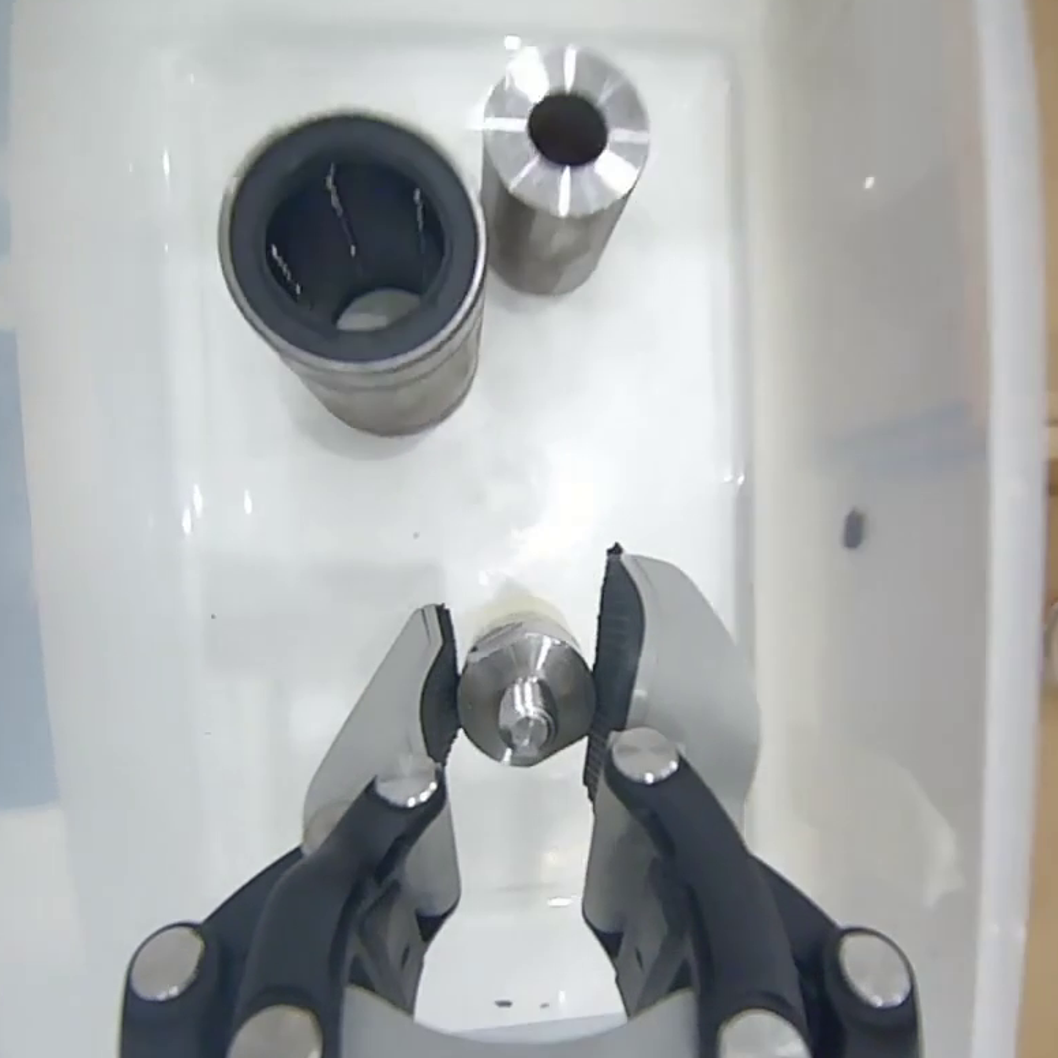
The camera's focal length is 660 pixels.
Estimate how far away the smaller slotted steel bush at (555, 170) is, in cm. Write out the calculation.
True span ≈ 3.7 cm
Edges: (481, 170), (644, 170)
Span in the image = 644 - 481 = 163 px
Depth = focal length · true span / span in the image = 660 · 3.7 / 163 = 15.0 cm
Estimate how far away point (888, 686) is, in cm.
15.0
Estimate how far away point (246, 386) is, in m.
0.189
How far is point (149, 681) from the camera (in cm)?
19.3
